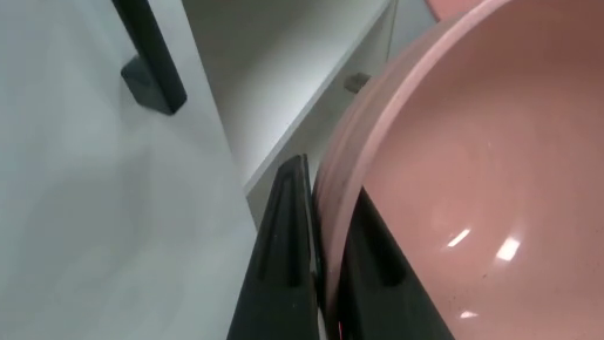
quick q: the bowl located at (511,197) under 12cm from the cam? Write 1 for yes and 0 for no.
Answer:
0
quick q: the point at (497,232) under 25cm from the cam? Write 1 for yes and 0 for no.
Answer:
1
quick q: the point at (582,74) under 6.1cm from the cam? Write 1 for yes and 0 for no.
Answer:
0
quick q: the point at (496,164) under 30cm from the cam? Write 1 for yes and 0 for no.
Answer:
1
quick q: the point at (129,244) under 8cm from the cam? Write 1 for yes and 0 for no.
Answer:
0
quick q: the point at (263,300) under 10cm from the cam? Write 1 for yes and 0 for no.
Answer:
1
